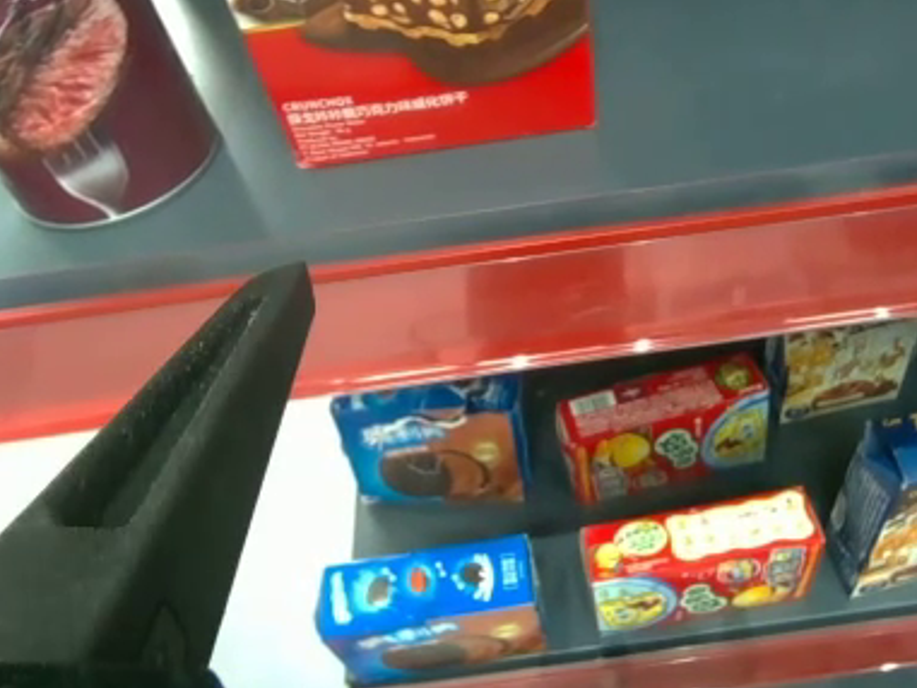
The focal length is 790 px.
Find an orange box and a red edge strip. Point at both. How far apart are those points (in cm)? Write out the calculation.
Orange box: pixel (682, 564), depth ≈ 44.9 cm
Red edge strip: pixel (793, 657), depth ≈ 49.4 cm
Difference across the image ≈ 10.6 cm
Depth difference = 49.4 - 44.9 = 4.5 cm
Total distance = √(difference across the image² + depth difference²) = √(10.6² + 4.5²) = 11.5 cm
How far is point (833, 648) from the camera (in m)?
0.49
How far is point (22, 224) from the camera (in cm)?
22.1
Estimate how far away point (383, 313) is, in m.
0.21
